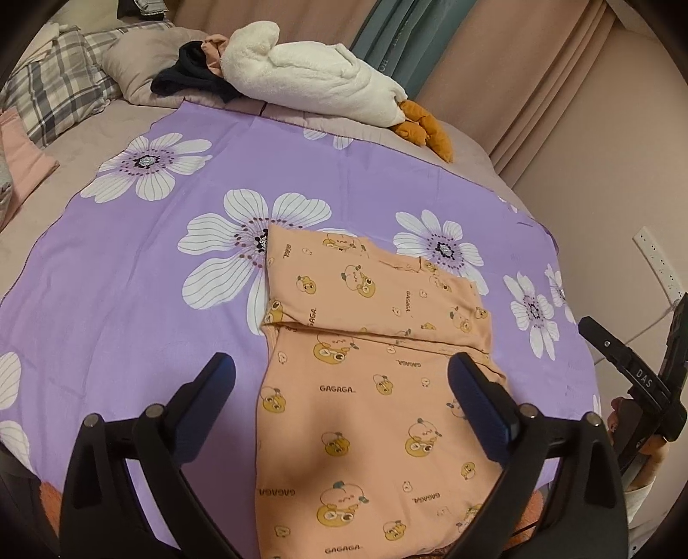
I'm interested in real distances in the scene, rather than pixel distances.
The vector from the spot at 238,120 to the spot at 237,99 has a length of 6.9 cm.
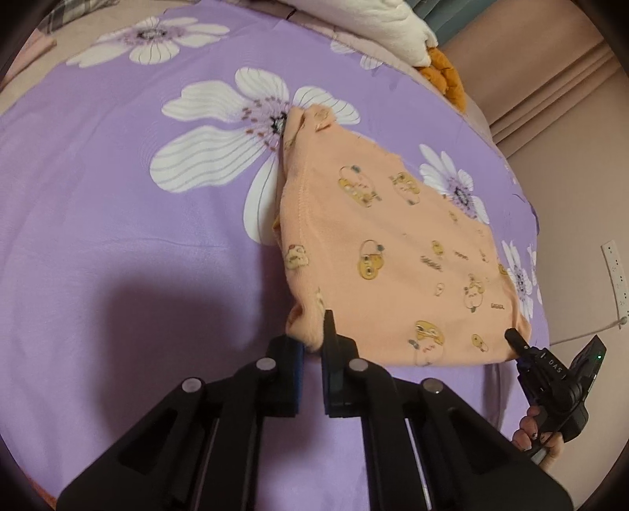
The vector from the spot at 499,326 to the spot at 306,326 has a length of 27.9 cm.
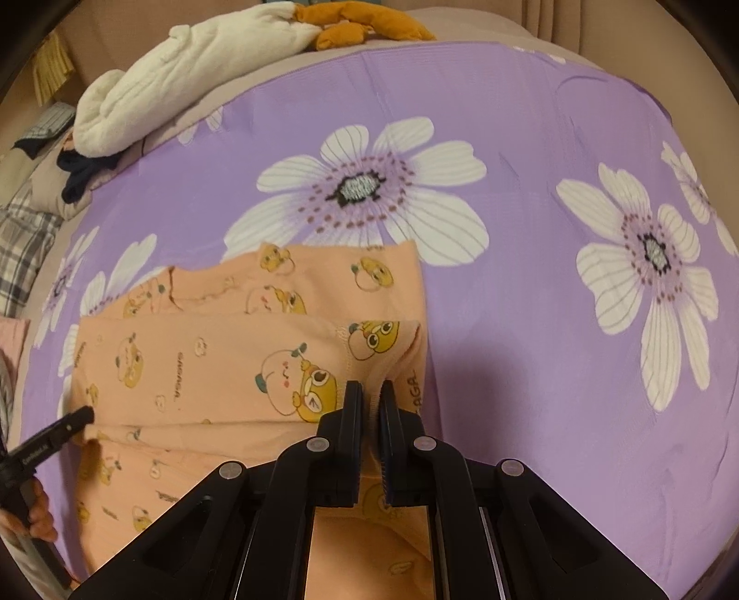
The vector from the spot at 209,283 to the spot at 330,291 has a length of 11.7 cm.
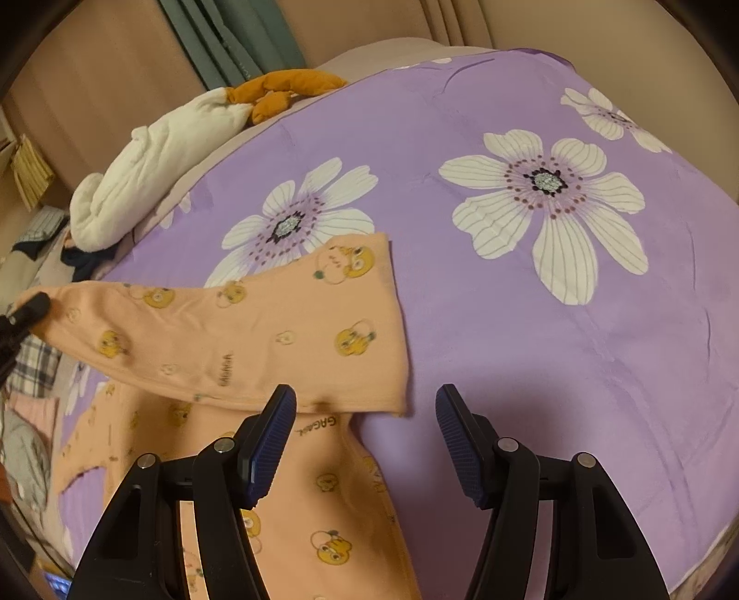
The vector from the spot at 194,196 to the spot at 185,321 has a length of 38.5 cm.
